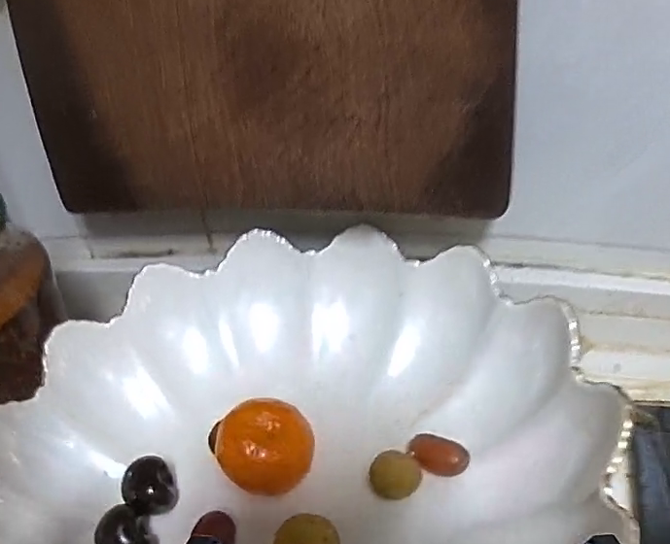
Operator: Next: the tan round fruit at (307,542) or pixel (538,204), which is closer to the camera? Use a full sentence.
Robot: When the tan round fruit at (307,542) and pixel (538,204) are compared by distance to the camera, the closer is the tan round fruit at (307,542).
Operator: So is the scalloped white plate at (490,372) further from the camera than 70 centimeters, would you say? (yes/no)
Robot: No
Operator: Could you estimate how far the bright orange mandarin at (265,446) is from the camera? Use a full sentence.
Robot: The depth at the bright orange mandarin at (265,446) is 25.6 centimeters.
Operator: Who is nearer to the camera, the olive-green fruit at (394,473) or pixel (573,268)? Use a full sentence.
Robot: In this photo, of the olive-green fruit at (394,473) and pixel (573,268), the one closer to the camera is the olive-green fruit at (394,473).
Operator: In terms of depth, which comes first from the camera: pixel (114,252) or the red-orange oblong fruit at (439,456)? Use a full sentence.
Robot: Of pixel (114,252) and the red-orange oblong fruit at (439,456), the shallower in depth is the red-orange oblong fruit at (439,456).
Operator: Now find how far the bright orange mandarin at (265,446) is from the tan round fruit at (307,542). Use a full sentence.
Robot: distance from the tan round fruit at (307,542) to the bright orange mandarin at (265,446) is roughly 4.8 centimeters
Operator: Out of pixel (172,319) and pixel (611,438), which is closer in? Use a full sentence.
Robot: Checking pixel (172,319) against pixel (611,438), the one with less depth is pixel (611,438).
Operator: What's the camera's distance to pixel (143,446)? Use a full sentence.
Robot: Measured from the camera, pixel (143,446) is 29.7 centimeters away.
